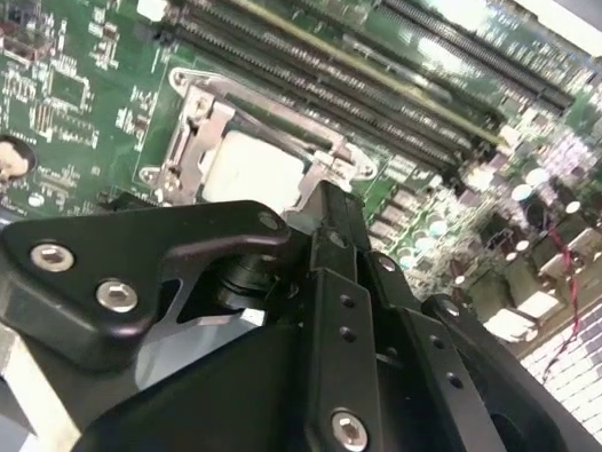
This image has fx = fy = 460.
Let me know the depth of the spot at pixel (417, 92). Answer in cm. Looks like 19 centimetres.
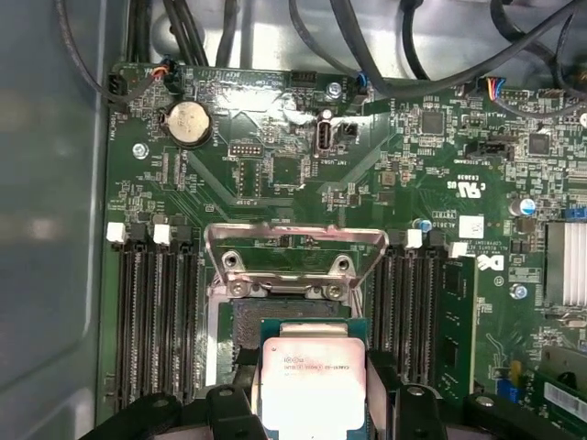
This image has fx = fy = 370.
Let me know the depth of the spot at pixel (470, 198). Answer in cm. Looks like 19 centimetres.
